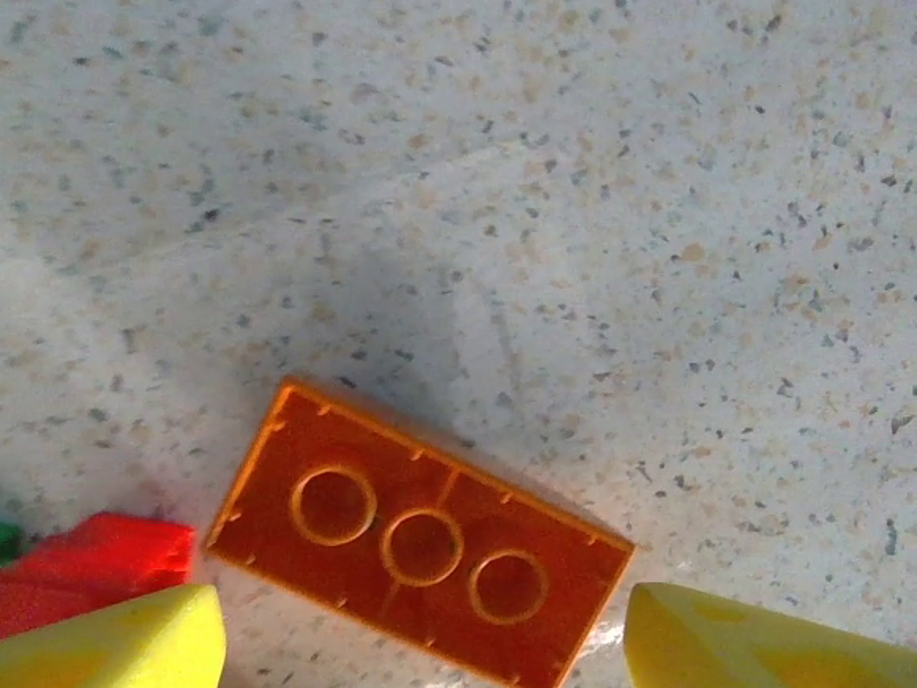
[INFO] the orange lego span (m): 0.061
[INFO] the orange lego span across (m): 0.030
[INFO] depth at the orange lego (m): 0.098
